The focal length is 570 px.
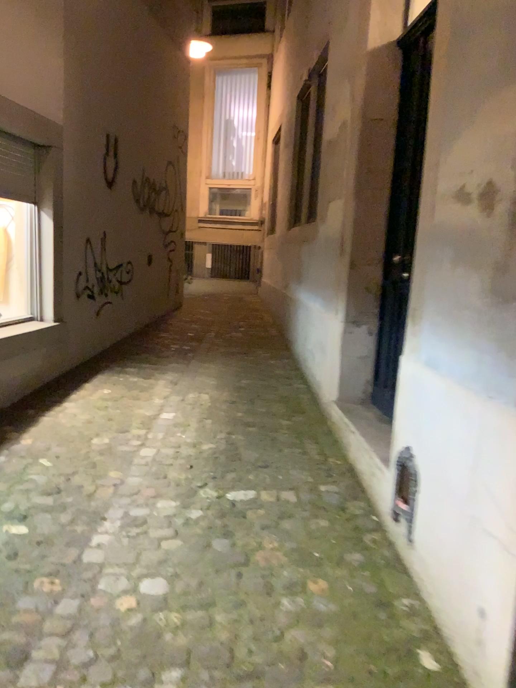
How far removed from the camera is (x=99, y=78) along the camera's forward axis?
13.9 feet

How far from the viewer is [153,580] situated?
6.36 ft

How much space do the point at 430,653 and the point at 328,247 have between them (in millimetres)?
2875

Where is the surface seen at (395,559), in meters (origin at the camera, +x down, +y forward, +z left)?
(0.83, 2.12, -0.51)

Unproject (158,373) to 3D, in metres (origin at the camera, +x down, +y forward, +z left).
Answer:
(0.28, 4.27, 0.74)

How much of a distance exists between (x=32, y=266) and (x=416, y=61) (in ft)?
9.05

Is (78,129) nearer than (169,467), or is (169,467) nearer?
(169,467)

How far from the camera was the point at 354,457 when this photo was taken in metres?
2.87

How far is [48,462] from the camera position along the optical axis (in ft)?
9.00

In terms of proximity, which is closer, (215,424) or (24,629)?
(24,629)

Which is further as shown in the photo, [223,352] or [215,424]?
[223,352]

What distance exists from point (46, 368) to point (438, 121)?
2790 millimetres

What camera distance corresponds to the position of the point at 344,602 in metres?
1.87

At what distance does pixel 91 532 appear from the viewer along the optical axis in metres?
2.20

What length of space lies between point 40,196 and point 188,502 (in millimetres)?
2314

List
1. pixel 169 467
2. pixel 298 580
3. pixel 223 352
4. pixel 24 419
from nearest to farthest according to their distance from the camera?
pixel 298 580 < pixel 169 467 < pixel 24 419 < pixel 223 352

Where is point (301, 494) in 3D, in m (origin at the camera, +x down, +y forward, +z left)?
(0.71, 2.56, -0.20)

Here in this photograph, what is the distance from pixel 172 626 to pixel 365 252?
7.05 feet

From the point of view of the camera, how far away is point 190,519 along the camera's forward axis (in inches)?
91.6

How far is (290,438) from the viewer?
322 centimetres

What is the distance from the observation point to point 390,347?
319 cm

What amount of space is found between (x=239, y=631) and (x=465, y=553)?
710 mm

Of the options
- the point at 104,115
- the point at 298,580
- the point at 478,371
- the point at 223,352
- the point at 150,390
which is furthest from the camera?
the point at 223,352
